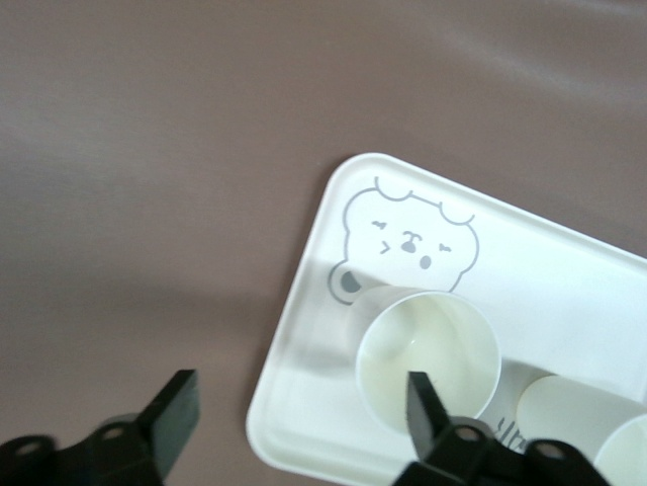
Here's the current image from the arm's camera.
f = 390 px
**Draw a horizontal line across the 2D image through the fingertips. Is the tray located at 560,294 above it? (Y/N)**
Y.

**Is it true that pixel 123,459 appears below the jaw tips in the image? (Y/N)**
Y.

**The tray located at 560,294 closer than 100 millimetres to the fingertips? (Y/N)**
N.

